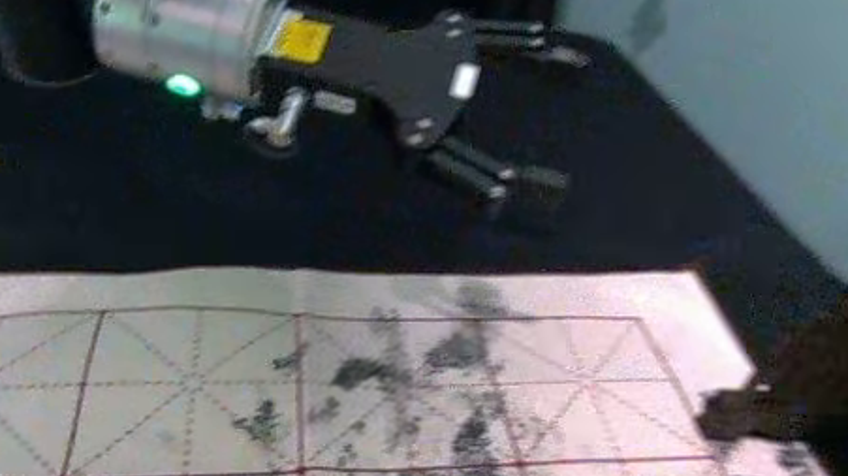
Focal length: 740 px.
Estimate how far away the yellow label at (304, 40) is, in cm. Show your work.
Actual size ≈ 2.3 cm
Edges: (279, 34), (326, 46)
Apparent size = √((326 − 279)² + (46 − 34)²) = 49 px
Distance = focal length × actual size ÷ apparent size = 740 × 2.3 ÷ 49 = 34.7 cm
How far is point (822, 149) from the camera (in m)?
0.506
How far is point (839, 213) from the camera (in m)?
0.490
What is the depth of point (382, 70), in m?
0.334
